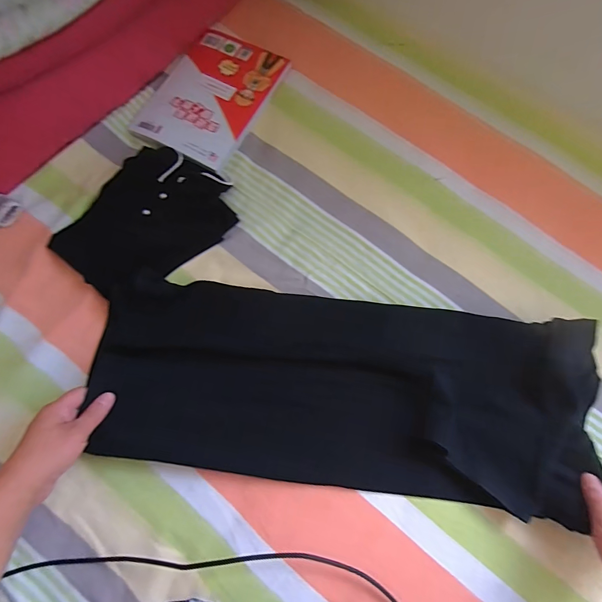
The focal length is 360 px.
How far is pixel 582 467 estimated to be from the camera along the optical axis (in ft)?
1.386

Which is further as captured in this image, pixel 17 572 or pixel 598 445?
pixel 598 445

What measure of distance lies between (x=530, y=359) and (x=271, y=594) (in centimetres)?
42.5

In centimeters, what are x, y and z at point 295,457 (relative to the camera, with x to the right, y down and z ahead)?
(-0.9, 22.3, 51.4)

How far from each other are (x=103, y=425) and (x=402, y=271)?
0.441 m

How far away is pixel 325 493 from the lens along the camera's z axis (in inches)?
17.86

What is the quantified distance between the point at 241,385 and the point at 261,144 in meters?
0.378

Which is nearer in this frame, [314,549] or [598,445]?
[314,549]

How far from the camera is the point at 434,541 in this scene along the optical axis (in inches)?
17.26

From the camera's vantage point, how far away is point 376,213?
0.548 metres

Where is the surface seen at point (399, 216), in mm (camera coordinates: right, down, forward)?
(147, -126, 543)

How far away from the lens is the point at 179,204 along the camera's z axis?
21.24 inches

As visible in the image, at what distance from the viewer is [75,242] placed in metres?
0.518

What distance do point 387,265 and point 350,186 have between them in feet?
0.440

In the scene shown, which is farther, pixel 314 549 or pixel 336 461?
pixel 336 461

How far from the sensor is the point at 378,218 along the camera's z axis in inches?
21.55

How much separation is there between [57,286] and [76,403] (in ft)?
0.571

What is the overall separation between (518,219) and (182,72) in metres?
0.599

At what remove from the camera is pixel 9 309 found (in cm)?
50.3

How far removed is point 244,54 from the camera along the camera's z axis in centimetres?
61.7

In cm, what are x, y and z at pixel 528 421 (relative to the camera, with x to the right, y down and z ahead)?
(28.4, 15.1, 45.2)
